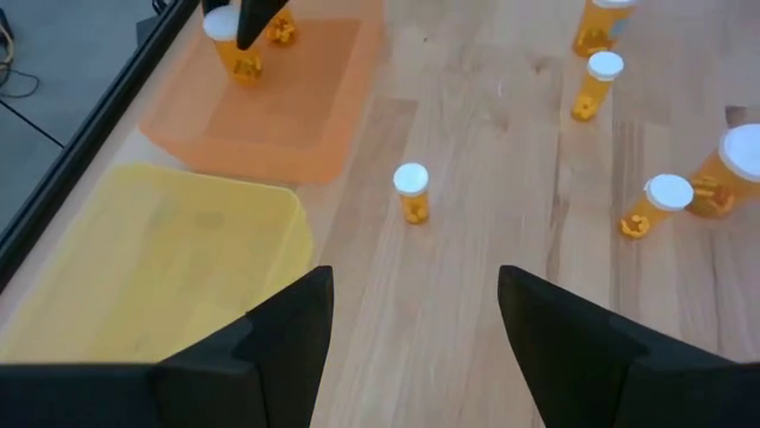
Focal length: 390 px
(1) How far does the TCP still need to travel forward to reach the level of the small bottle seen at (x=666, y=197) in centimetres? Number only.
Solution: 15.1
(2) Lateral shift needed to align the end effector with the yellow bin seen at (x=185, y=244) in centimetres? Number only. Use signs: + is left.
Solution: +19.8
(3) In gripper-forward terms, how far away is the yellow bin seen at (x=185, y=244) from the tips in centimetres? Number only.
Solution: 23.5
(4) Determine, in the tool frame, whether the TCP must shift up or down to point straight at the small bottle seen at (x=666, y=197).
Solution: down
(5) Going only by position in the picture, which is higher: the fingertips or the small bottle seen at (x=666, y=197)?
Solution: the small bottle seen at (x=666, y=197)
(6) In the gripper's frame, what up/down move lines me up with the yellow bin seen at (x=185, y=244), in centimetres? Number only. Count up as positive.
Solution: -9.2
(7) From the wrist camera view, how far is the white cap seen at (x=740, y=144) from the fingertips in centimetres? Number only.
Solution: 29.0
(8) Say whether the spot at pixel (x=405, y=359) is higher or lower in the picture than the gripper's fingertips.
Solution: lower
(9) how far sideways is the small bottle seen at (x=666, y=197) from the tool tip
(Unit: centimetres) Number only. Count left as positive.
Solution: -18.1
